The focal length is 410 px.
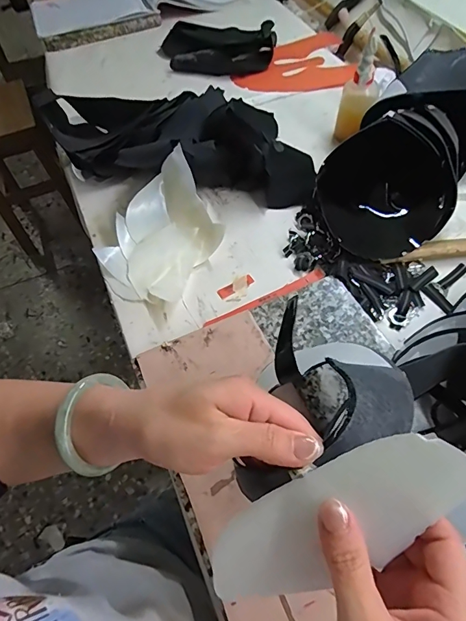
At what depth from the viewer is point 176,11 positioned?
1028 mm

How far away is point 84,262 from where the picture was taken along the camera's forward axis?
1556 millimetres

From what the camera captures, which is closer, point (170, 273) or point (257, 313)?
point (257, 313)

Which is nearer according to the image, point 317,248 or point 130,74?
point 317,248

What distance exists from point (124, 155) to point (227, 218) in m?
0.172

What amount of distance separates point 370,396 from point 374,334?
22.3 centimetres

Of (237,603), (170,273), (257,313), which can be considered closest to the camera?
(237,603)

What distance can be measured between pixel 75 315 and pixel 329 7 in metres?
1.172

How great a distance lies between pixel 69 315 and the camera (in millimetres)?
1444

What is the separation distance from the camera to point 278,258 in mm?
585

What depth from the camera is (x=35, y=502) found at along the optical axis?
1091 millimetres

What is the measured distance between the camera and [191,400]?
23.6 cm

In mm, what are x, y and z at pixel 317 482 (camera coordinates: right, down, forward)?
(48, 98, 235)

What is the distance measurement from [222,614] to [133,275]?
15.85 inches

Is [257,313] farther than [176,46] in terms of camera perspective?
No

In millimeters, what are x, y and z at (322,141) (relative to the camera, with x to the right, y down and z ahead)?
(162, -305, 745)

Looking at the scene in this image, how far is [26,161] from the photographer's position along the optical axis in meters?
1.877

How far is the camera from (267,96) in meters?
0.827

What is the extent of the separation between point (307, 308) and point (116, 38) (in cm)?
92.4

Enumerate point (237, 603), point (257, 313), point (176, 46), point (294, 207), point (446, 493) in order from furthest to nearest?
point (176, 46), point (294, 207), point (257, 313), point (237, 603), point (446, 493)

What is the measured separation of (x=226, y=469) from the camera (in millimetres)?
402

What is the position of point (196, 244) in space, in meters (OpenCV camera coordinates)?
(-0.052, -0.096, 0.594)
